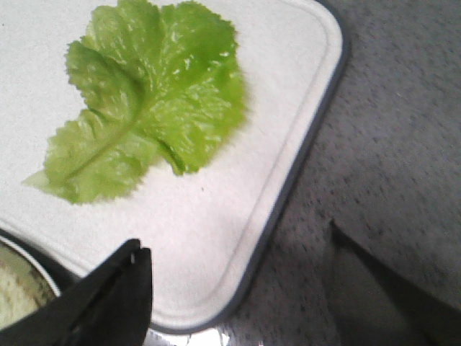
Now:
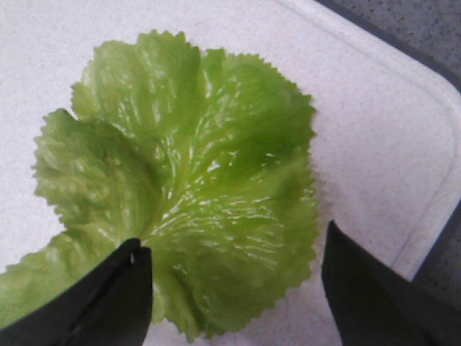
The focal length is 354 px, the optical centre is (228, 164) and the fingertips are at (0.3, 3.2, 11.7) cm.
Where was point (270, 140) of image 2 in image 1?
[209, 50]
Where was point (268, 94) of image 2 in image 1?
[202, 20]
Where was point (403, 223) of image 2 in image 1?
[300, 88]
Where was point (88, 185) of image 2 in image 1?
[99, 78]
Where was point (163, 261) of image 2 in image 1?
[151, 132]
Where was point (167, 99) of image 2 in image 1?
[140, 34]
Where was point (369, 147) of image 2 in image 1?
[273, 48]
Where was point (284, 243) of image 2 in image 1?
[225, 106]
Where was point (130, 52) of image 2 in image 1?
[114, 10]
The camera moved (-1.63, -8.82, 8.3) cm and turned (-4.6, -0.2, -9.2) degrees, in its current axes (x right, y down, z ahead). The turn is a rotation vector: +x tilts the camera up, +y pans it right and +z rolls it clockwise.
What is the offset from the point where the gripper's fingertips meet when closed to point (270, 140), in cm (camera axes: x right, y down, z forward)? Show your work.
Same point in image 1: (209, 50)
Lens distortion: small
With the camera's turn undone = (209, 50) rotated by (4.6, 0.2, 9.2) degrees = (231, 16)
Parallax in y = 16 - 140 = -124 px
Pixels from centre = 16 - 164 = -148 px
Depth = (focal length × move down - pixels from centre × move ahead) / parallax = (354 × (-8.82) - (-148) × 8.3) / (-124) = (-3122.28 - (-1228.4)) / (-124) = -1893.88 / (-124) = 15.3 cm
Right of the camera = (x - centre x) × depth / focal length = (270 - 228) × 15.3 / 354 = 1.8 cm
Down from the camera = (y - centre y) × depth / focal length = (140 - 164) × 15.3 / 354 = -1.0 cm
Offset = (right, down, depth) - fingertips = (1.8, -1.0, 15.3) - (0.3, 3.2, 11.7) = (1.5, -4.2, 3.6) cm
Is that point where the fingertips would close? no
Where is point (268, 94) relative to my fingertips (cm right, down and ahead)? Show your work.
Same point in image 1: (202, 20)
Lens distortion: small
With the camera's turn undone = (202, 20) rotated by (4.6, 0.2, 9.2) degrees = (229, -17)
Parallax in y = -17 - 94 = -111 px
Pixels from centre = -17 - 164 = -181 px
Depth = (focal length × move down - pixels from centre × move ahead) / parallax = (354 × (-8.82) - (-181) × 8.3) / (-111) = (-3122.28 - (-1502.3)) / (-111) = -1619.98 / (-111) = 14.6 cm
Right of the camera = (x - centre x) × depth / focal length = (268 - 228) × 14.6 / 354 = 1.6 cm
Down from the camera = (y - centre y) × depth / focal length = (94 - 164) × 14.6 / 354 = -2.9 cm
Offset = (right, down, depth) - fingertips = (1.6, -2.9, 14.6) - (0.3, 3.2, 11.7) = (1.3, -6.1, 2.9) cm
Is that point where the fingertips would close? no
